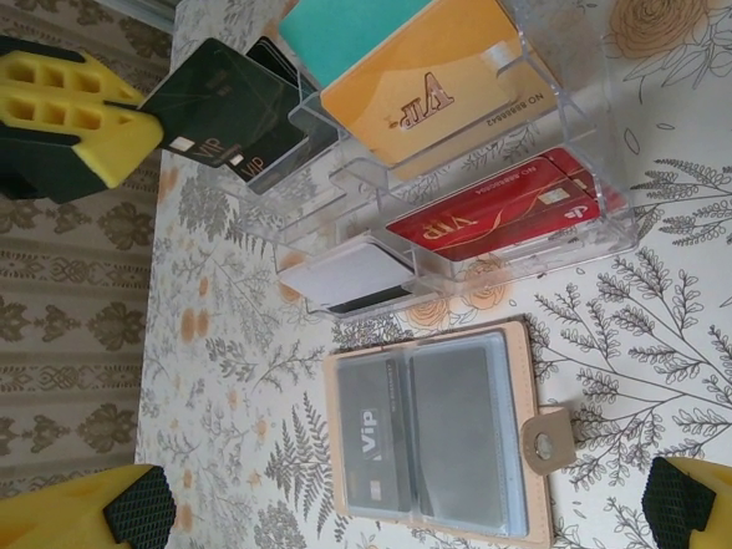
- Were this image turned on its side counterclockwise, would the red card at (529, 199) be shown above or below the black card at (219, 105)?
= above
- Sliding the red card at (529, 199) away from the black card at (219, 105)? Push it right or left, as the camera sees it?
= right
- Ranking the objects by how close they appear to the image's bottom edge, closest first, does the red card at (529, 199) rank above the black card at (219, 105)?
= yes
